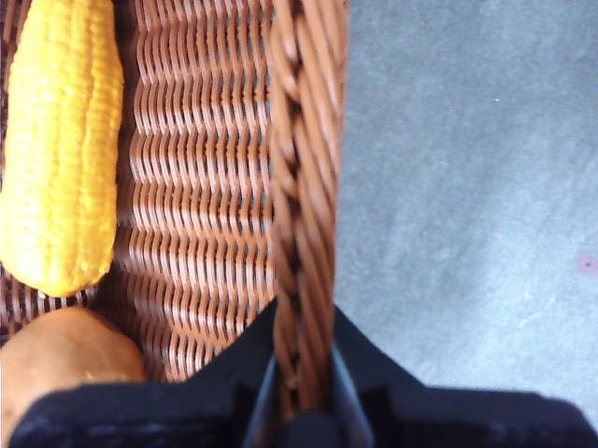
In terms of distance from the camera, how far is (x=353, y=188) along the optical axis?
0.234m

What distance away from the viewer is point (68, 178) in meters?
0.181

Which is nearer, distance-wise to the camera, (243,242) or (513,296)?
(243,242)

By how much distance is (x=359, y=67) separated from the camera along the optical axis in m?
0.222

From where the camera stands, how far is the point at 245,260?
17.5cm

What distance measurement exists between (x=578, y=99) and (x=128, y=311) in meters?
0.241

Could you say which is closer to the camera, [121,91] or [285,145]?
[285,145]

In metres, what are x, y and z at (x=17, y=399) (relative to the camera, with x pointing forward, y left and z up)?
(0.169, 0.116, -0.072)

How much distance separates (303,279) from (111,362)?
0.446 ft

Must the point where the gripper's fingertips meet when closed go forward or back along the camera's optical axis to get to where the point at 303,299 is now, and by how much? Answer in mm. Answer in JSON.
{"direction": "back", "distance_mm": 42}

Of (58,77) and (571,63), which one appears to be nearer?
(58,77)

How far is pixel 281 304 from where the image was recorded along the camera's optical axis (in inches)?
3.64

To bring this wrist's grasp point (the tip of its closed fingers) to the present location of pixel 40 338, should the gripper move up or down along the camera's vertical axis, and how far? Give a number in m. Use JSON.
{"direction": "down", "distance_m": 0.024}

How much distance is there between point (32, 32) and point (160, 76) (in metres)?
0.052

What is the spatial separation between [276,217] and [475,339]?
0.189 meters

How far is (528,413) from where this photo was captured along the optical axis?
2.16 inches

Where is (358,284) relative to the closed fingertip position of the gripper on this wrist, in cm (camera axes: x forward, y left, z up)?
(11.0, -3.0, -1.0)

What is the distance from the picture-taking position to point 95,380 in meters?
0.175

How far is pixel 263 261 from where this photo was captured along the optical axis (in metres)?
0.171

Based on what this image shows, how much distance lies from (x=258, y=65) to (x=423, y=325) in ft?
0.542

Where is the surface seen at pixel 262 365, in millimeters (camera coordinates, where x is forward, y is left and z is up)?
(86, 9, -29)

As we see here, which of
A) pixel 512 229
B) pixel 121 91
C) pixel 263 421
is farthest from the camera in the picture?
pixel 512 229

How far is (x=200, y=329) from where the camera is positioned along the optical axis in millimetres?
185

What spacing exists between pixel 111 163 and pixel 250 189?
72 millimetres

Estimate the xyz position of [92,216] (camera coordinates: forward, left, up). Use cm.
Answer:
(18.8, 9.5, 0.3)

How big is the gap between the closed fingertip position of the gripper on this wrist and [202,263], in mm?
67

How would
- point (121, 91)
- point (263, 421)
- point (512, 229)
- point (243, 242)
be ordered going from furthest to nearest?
1. point (512, 229)
2. point (121, 91)
3. point (243, 242)
4. point (263, 421)
